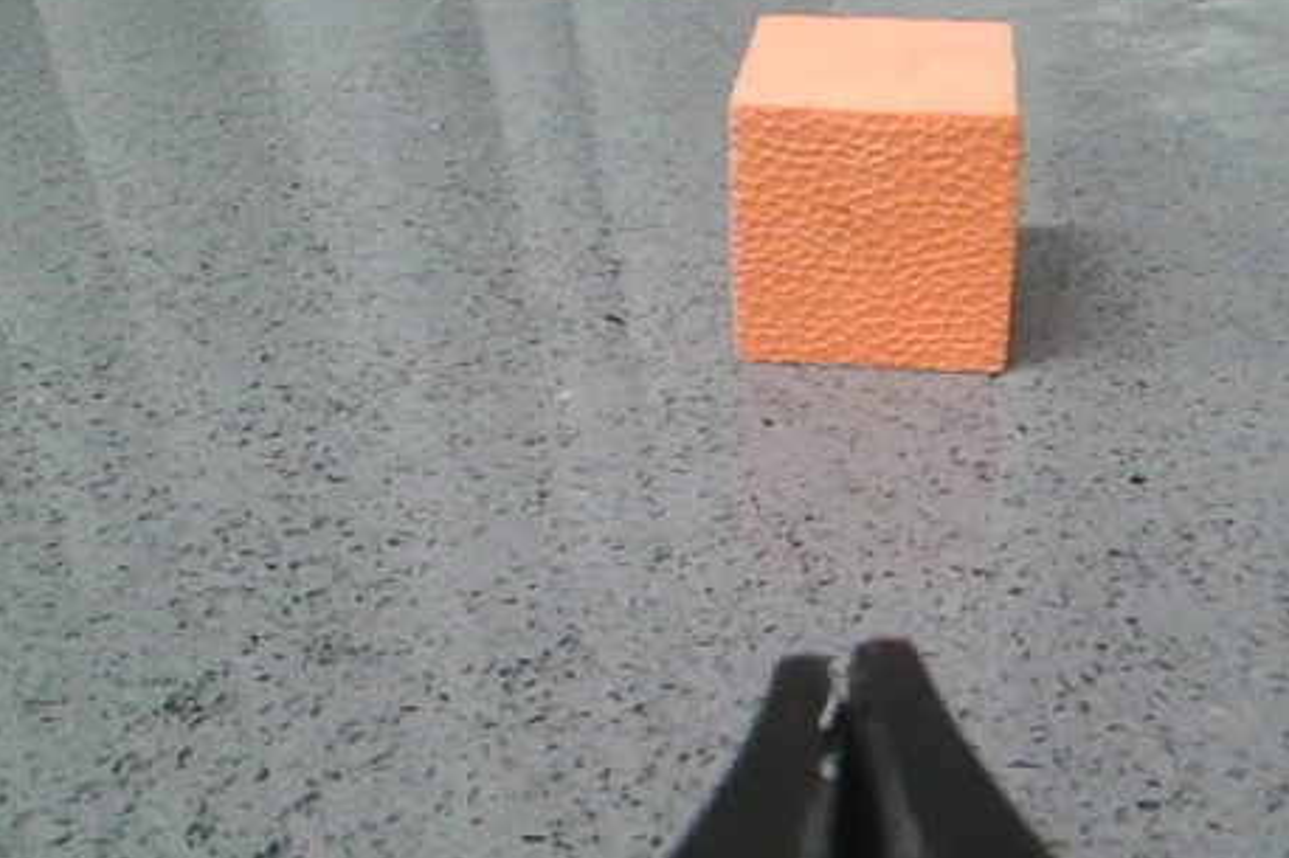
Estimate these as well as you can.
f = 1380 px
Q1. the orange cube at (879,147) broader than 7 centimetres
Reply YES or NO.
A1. NO

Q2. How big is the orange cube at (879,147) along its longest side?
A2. 8.1 centimetres

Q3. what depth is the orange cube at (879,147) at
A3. 27.6 centimetres

